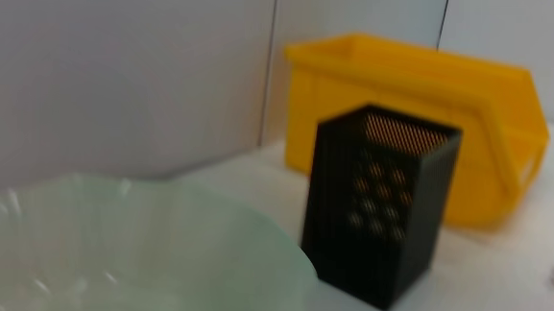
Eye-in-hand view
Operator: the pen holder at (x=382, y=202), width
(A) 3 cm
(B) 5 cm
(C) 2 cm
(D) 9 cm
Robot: (D) 9 cm
